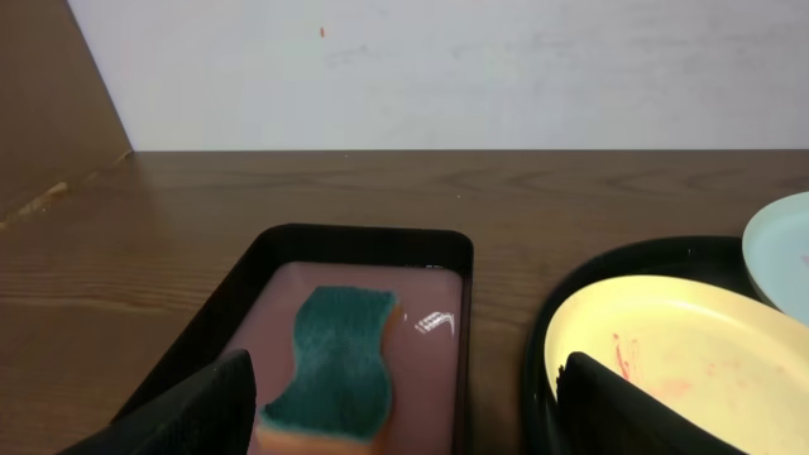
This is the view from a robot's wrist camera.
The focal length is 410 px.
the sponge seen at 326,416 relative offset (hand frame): left: 4.4 cm, down: 12.0 cm, forward: 8.6 cm
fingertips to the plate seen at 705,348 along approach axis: 14.2 cm
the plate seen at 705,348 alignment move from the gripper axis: right: 20.4 cm, down: 12.3 cm
